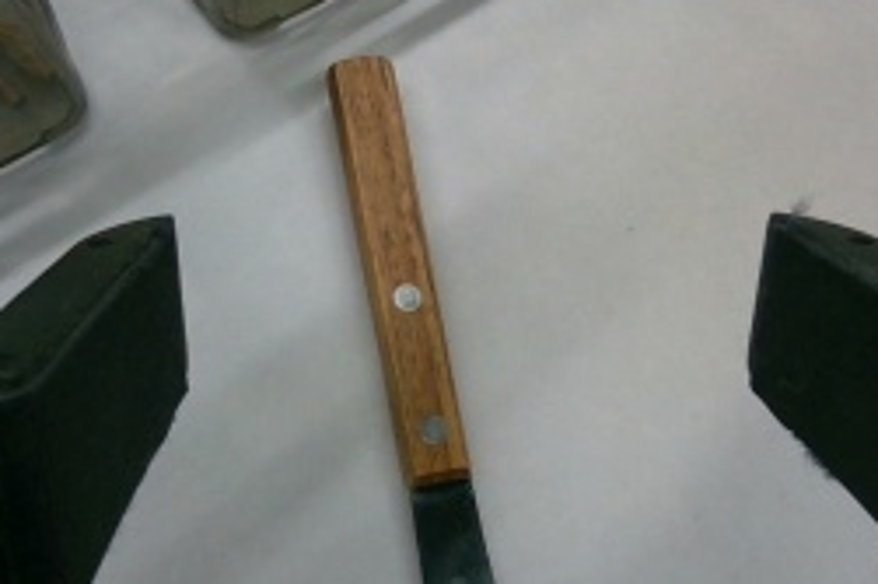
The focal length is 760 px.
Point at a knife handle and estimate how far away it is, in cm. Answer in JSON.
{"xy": [362, 78], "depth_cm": 18.2}
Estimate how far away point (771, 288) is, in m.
0.093
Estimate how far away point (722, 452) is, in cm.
16.4
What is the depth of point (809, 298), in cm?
8.6
